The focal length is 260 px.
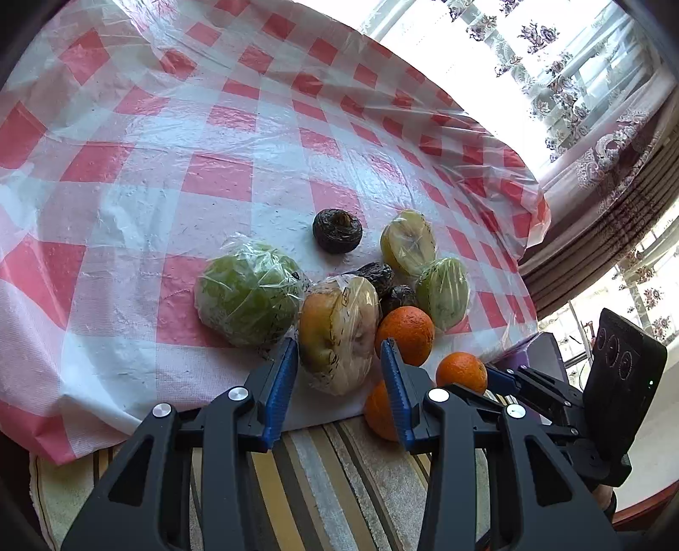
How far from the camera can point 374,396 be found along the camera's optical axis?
0.447 feet

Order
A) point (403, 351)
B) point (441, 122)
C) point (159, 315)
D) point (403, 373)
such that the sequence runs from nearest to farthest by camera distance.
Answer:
point (403, 373) < point (159, 315) < point (403, 351) < point (441, 122)

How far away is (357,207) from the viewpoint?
10.13 inches

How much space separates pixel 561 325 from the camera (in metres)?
1.442

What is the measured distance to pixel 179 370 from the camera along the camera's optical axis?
0.103m

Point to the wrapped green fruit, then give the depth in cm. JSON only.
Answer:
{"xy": [248, 297], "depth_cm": 11.4}

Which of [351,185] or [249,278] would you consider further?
[351,185]

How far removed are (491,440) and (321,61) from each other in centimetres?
60.2

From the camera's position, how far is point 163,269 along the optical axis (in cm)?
12.5

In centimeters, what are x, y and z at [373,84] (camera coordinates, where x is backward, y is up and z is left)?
(-45.9, 44.1, -7.3)

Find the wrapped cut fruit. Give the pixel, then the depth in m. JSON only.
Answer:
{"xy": [338, 333], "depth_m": 0.110}

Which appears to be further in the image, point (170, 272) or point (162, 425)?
point (170, 272)

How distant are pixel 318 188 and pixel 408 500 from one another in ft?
0.840

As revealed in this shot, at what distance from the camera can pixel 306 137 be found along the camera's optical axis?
0.288 meters

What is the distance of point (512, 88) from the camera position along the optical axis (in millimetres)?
573

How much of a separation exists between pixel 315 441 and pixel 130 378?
99mm

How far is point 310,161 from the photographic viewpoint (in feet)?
0.849

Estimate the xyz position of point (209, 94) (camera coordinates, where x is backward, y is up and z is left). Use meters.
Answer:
(-0.238, 0.238, 0.167)

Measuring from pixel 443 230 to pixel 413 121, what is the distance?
36.0 centimetres
